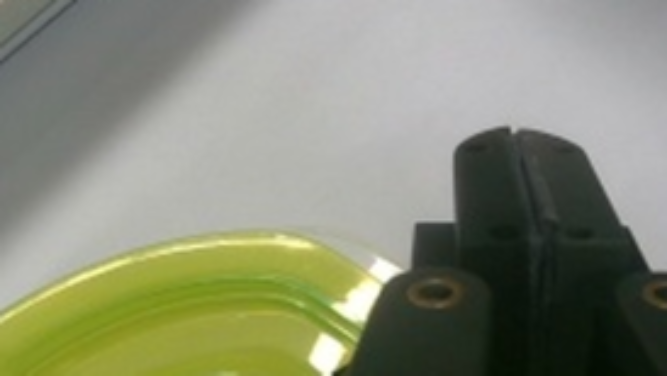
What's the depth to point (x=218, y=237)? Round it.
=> 16 cm
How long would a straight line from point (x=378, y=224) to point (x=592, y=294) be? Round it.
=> 9 cm
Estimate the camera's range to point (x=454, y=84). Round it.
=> 18 cm
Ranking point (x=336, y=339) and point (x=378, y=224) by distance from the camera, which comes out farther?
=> point (x=378, y=224)
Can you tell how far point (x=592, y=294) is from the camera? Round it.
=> 8 cm
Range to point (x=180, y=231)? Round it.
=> 18 cm
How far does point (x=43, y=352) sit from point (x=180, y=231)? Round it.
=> 4 cm
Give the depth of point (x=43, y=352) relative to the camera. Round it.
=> 15 cm
